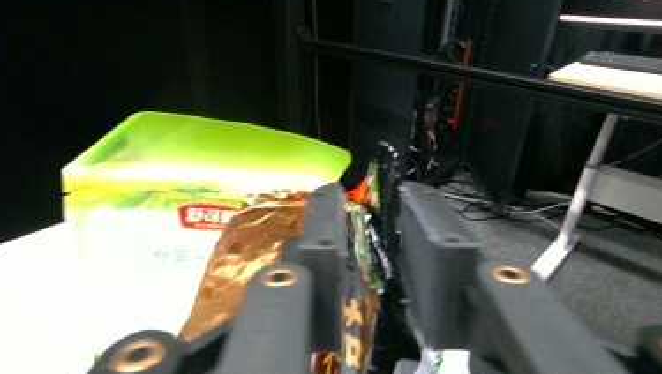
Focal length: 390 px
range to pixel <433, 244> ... 8 centimeters
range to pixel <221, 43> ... 128 centimeters
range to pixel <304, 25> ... 137 centimeters
